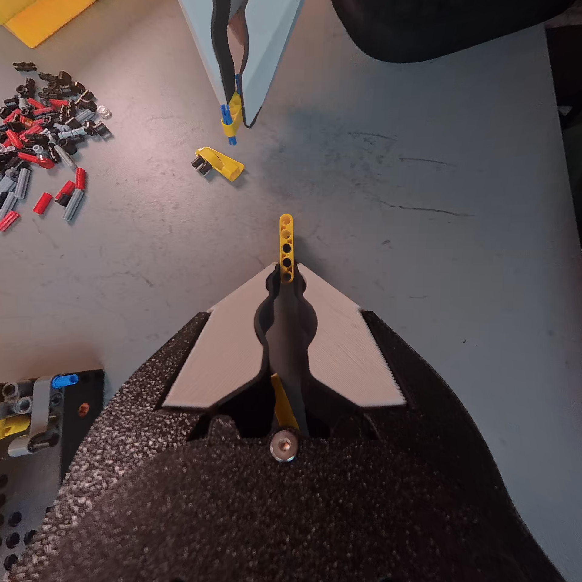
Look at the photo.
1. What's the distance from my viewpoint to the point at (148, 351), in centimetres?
14.9 cm or so.
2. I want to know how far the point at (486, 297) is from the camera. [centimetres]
The depth is 14.4 cm.
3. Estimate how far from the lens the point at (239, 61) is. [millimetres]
About 193 mm from the camera.
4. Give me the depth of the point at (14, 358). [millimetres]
152 mm, roughly.
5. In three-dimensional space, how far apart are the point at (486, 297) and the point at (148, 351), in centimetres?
Approximately 20.5 cm.
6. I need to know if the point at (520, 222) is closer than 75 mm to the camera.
No
